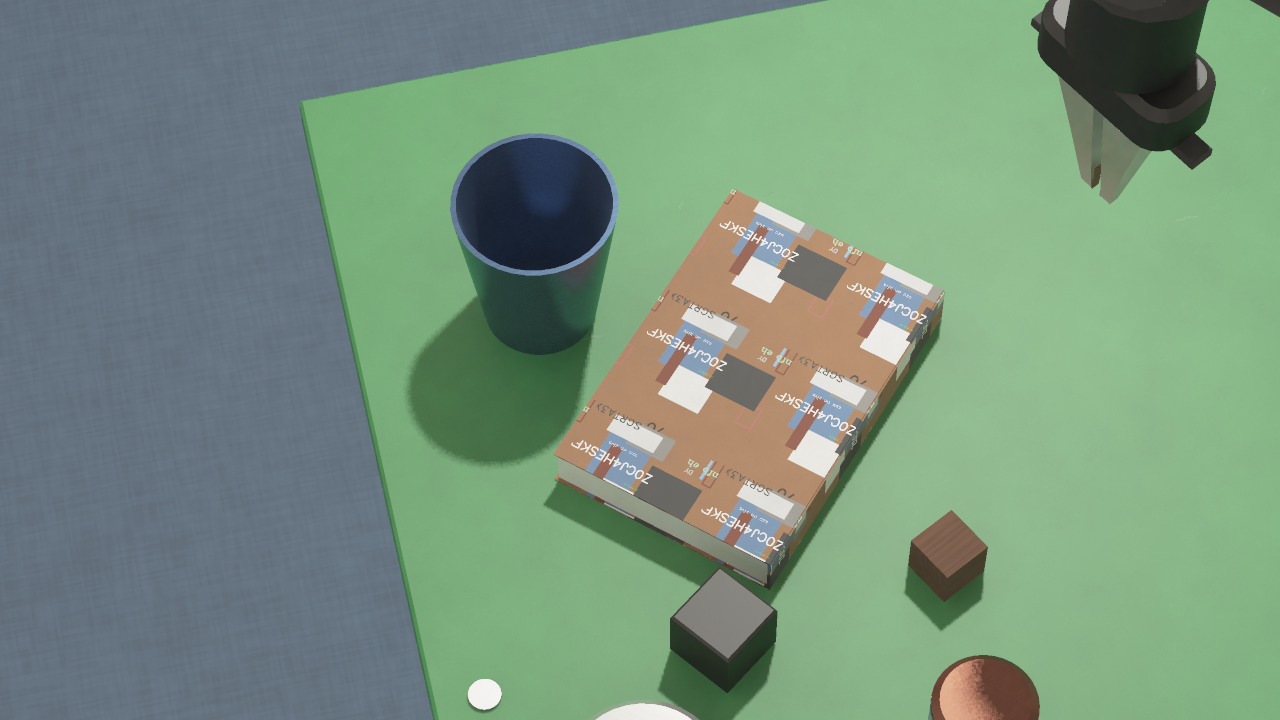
The coin @ [484, 694] is how far from the camera (feet)? Round it.
Answer: Approximately 6 ft
More than 20 ft between the camera and the book @ [749, 387]?
Answer: No
Estimate the distance between the camera and the cup @ [536, 229]. Use feet. Round it.
Answer: Approximately 7 ft
Judging from the image, how far is the cup @ [536, 229] from the cube @ [947, 555] (feet)? Round it.
Answer: Approximately 1 ft
What depth would a depth sensor at the camera report for the cube @ [947, 555] (feet)? Round it.
Answer: Approximately 6 ft
Estimate the real-world distance between point [1033, 581] and point [273, 17]. Use feet. Round it.
Answer: Approximately 4 ft
Can you tell me whether point [842, 399] or point [273, 17] is closer to the camera?
Answer: Point [842, 399]
Estimate the distance between the camera and point [670, 342]. Use feet. Round it.
Answer: Approximately 7 ft
